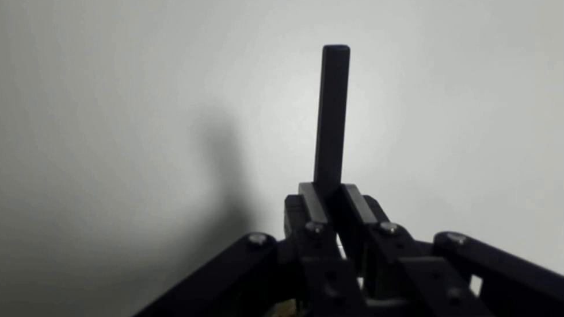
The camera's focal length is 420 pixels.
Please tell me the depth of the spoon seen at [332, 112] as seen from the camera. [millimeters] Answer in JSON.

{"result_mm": 162}

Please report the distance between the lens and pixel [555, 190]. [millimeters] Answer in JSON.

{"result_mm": 298}

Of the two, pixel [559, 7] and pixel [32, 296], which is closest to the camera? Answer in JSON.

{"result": "pixel [32, 296]"}

